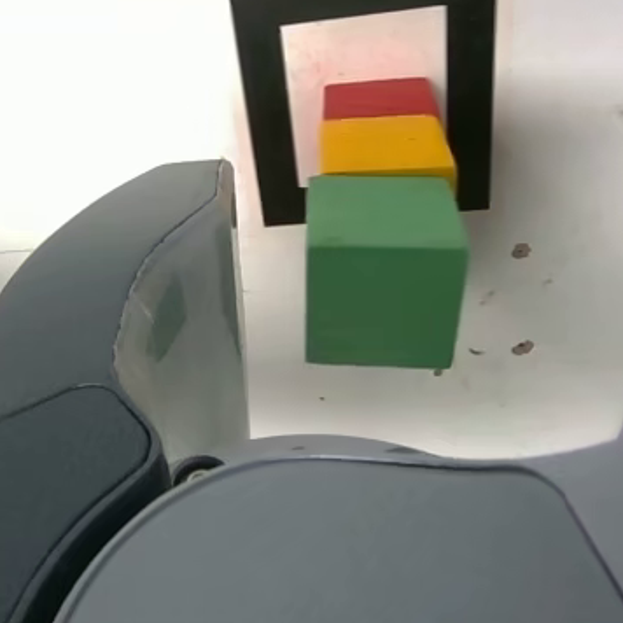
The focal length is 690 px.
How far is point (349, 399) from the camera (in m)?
0.356
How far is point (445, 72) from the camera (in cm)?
26.3
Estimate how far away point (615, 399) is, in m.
0.335
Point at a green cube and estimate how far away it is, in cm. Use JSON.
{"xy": [387, 237], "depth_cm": 17.1}
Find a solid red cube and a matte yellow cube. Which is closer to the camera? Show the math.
Solid red cube: pixel (401, 97), depth ~ 25.1 cm
Matte yellow cube: pixel (406, 146), depth ~ 21.4 cm
Depths: 21.4 < 25.1
Closer: matte yellow cube
